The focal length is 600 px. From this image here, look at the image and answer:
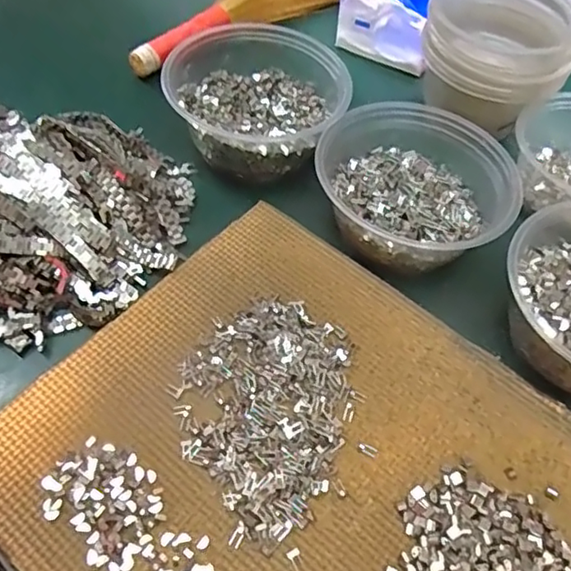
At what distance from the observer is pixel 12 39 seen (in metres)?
0.56

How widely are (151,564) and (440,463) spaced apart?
0.533 feet

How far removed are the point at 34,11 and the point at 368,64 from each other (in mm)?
326

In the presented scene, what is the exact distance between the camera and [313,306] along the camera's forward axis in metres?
0.39

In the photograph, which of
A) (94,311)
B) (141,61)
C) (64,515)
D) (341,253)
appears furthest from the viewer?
(141,61)

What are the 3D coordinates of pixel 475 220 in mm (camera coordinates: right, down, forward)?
(133, -45, 422)

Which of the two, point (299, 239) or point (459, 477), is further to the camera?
point (299, 239)

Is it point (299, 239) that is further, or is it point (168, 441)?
point (299, 239)

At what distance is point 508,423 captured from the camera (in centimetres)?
35.6

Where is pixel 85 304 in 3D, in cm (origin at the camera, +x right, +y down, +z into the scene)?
(-12.6, 1.2, 37.6)

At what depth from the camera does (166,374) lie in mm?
351

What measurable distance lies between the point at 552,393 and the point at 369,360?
0.384ft

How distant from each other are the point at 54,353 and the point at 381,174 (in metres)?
0.25

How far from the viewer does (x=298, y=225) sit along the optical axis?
1.404 ft

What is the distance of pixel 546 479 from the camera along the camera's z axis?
1.115 ft

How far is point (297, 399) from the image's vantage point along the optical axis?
345mm

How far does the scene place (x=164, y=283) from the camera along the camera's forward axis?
389mm

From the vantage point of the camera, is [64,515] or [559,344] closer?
[64,515]

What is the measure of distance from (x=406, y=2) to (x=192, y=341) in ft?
1.18

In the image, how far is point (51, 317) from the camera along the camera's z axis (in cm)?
36.8

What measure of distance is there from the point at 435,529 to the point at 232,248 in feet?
0.70

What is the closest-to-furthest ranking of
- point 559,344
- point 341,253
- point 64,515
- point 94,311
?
point 64,515 → point 559,344 → point 94,311 → point 341,253

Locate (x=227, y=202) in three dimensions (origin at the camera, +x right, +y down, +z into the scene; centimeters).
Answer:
(-4.5, -6.4, 46.3)
